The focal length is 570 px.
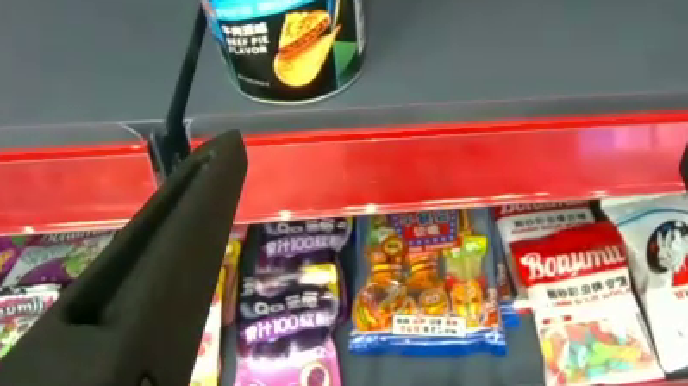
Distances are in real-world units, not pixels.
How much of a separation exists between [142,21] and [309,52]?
116mm

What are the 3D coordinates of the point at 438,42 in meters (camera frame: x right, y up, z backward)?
(0.046, 0.072, -0.266)

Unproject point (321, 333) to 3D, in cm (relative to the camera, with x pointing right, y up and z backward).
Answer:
(-2.1, -14.4, -59.6)

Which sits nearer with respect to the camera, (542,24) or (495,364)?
(542,24)

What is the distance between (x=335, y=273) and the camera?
631 mm

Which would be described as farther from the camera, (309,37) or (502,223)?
(502,223)

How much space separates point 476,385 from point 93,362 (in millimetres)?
538

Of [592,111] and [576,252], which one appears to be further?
[576,252]

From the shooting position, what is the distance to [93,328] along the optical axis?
0.271ft

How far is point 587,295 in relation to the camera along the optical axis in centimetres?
56.7

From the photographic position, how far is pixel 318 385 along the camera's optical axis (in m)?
0.569

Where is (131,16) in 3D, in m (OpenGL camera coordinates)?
(-0.106, 0.090, -0.305)

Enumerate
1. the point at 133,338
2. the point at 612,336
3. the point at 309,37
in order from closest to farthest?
the point at 133,338 → the point at 309,37 → the point at 612,336

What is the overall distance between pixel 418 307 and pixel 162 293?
0.511 meters

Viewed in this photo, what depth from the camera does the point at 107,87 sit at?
0.271 metres

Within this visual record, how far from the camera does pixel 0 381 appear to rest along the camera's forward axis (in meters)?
0.076

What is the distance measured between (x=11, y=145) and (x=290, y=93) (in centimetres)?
12.0

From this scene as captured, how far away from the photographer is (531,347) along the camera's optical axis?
0.573m

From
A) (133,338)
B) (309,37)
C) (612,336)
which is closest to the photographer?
(133,338)

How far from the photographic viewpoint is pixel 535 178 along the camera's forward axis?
242 mm

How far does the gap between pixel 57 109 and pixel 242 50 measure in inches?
3.57

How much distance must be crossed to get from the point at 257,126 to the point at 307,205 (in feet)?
0.131

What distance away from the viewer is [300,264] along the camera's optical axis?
645 millimetres
